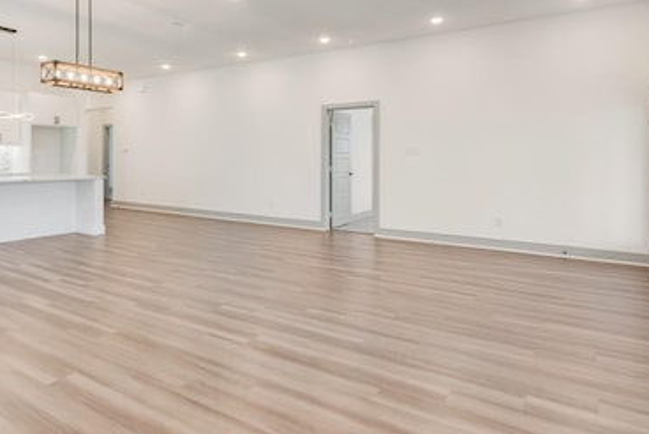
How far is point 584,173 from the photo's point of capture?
6278 mm

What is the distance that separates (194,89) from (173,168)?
179 centimetres

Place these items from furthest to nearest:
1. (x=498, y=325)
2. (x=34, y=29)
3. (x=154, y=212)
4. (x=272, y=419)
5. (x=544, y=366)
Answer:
(x=154, y=212) > (x=34, y=29) > (x=498, y=325) > (x=544, y=366) > (x=272, y=419)

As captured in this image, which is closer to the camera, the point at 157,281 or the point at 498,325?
the point at 498,325

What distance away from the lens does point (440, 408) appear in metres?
2.55

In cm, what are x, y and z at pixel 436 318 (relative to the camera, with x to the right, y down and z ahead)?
(82, 76, 391)

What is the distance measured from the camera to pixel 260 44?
287 inches

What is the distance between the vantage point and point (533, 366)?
314 cm

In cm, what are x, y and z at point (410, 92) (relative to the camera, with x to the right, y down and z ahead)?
(124, -193, 717)

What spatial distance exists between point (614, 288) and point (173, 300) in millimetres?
4187

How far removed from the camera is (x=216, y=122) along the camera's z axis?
9.00 m

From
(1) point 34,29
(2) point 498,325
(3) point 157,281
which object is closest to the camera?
(2) point 498,325

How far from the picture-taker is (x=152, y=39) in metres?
6.72

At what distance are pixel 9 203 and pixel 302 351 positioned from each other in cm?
539

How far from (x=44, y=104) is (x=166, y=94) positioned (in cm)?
251

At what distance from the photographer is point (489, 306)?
14.1 feet

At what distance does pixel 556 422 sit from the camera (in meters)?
2.52

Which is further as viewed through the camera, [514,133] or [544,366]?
[514,133]

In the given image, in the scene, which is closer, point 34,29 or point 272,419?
point 272,419

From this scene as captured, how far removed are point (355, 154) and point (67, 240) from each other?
5.56 meters

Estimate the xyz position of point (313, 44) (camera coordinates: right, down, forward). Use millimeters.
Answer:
(-223, -2846, 7394)

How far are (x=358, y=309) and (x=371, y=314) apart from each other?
146mm

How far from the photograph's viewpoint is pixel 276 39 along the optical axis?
698 cm
